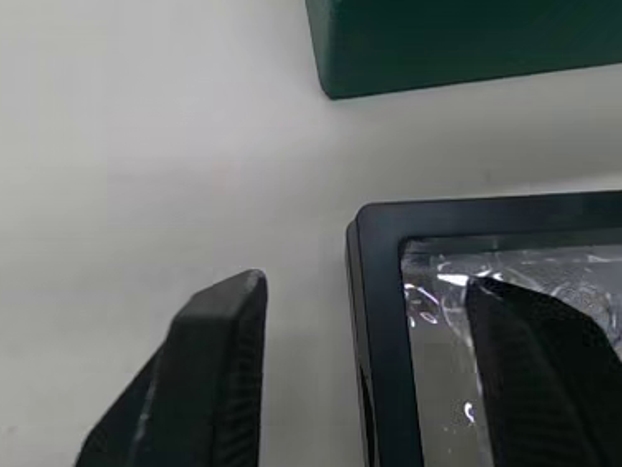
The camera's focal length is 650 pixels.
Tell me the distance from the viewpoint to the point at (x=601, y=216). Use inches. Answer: Approximately 4.1 in.
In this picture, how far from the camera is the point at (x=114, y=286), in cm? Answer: Approximately 11.5 cm.
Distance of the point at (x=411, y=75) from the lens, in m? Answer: Approximately 0.125 m.
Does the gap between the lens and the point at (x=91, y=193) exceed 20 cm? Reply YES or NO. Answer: NO.
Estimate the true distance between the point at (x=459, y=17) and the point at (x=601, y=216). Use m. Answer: Approximately 0.041 m.
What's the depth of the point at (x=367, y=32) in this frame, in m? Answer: Approximately 0.109 m.
